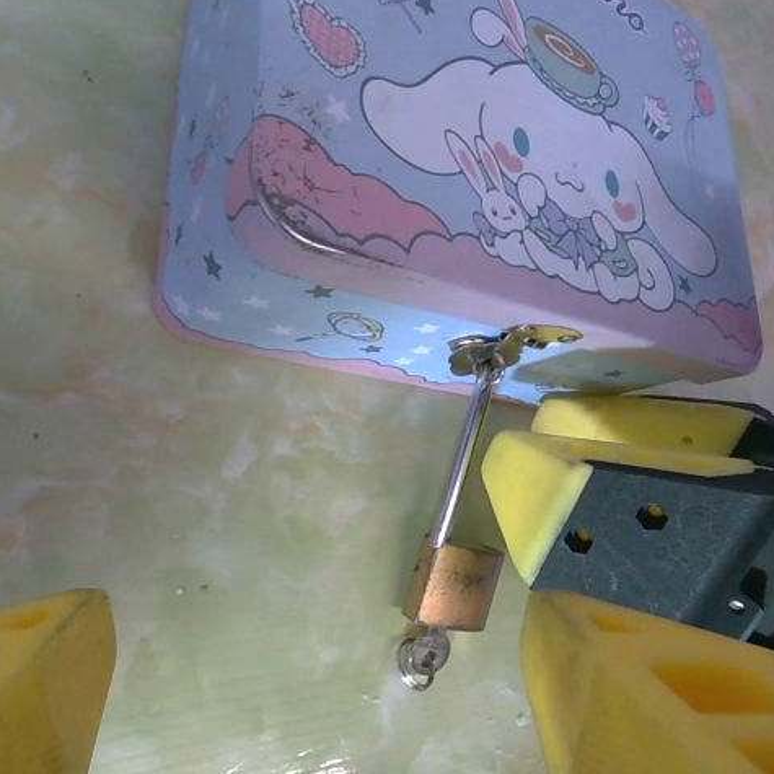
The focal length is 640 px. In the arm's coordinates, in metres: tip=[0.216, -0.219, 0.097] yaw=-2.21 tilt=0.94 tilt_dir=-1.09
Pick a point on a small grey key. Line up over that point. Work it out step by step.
Small grey key: at (419, 657)
Spot straight below the gripper: (150, 580)
Offset right in the image ≈ 0.086 m
Offset up in the image ≈ -0.022 m
Image right, in the arm's axes = (cos(yaw), sin(yaw)) = (cos(-2.21), sin(-2.21)) = (-0.597, -0.803)
Image up, in the arm's axes = (-sin(yaw), cos(yaw)) = (0.803, -0.597)
Move = offset right * image right + offset up * image up = 0.086 * (-0.597, -0.803) + (-0.022) * (0.803, -0.597) = (-0.069, -0.056) m
Target = tip + move = (0.216, -0.219) + (-0.069, -0.056) = (0.147, -0.275) m
Length of the move = sqrt((-0.069)^2 + (-0.056)^2) = 0.089 m
Already lined up (within 0.02 m)? 0.089 >= 0.02, so no
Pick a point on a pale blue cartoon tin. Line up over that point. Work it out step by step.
Pale blue cartoon tin: at (473, 173)
Spot straight below the gripper: (150, 580)
Offset right in the image ≈ 0.043 m
Offset up in the image ≈ 0.089 m
Image right, in the arm's axes = (cos(yaw), sin(yaw)) = (cos(-2.21), sin(-2.21)) = (-0.597, -0.803)
Image up, in the arm's axes = (-sin(yaw), cos(yaw)) = (0.803, -0.597)
Move = offset right * image right + offset up * image up = 0.043 * (-0.597, -0.803) + 0.089 * (0.803, -0.597) = (0.046, -0.088) m
Target = tip + move = (0.216, -0.219) + (0.046, -0.088) = (0.262, -0.307) m
Length of the move = sqrt(0.046^2 + (-0.088)^2) = 0.099 m
Already lined up (within 0.02 m)? 0.099 >= 0.02, so no
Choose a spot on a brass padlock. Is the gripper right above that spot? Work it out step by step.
Brass padlock: at (453, 582)
Spot straight below the gripper: (150, 580)
Offset right in the image ≈ 0.084 m
Offset up in the image ≈ 0.000 m
Image right, in the arm's axes = (cos(yaw), sin(yaw)) = (cos(-2.21), sin(-2.21)) = (-0.597, -0.803)
Image up, in the arm's axes = (-sin(yaw), cos(yaw)) = (0.803, -0.597)
Move = offset right * image right + offset up * image up = 0.084 * (-0.597, -0.803) + 0.000 * (0.803, -0.597) = (-0.050, -0.067) m
Target = tip + move = (0.216, -0.219) + (-0.050, -0.067) = (0.166, -0.286) m
Length of the move = sqrt((-0.050)^2 + (-0.067)^2) = 0.084 m
Lined up (within 0.02 m)? 0.084 >= 0.02, so no
